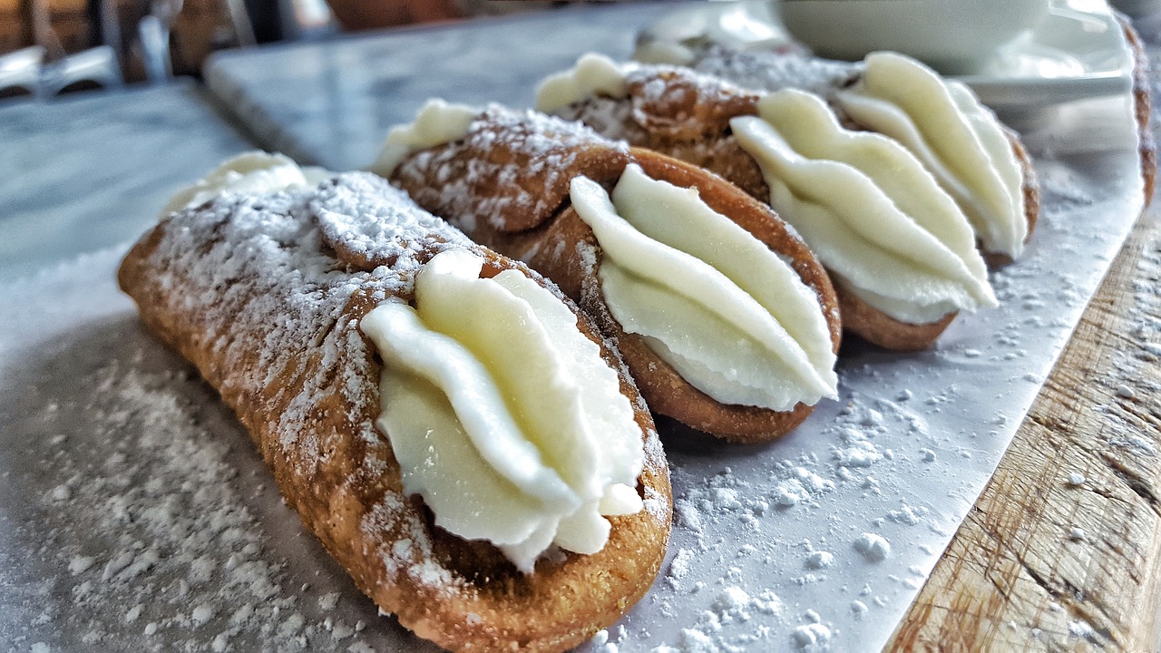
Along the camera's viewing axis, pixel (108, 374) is twenty-two centimetres out.
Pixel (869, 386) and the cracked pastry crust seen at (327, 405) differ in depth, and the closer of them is the cracked pastry crust seen at (327, 405).
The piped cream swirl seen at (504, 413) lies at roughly fifteen centimetres from the camera.
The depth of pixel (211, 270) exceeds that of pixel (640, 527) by four centimetres.
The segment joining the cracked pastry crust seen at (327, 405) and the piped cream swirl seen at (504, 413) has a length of three centimetres.
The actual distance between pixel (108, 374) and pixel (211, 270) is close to four centimetres.
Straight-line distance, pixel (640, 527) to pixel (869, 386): seven centimetres.
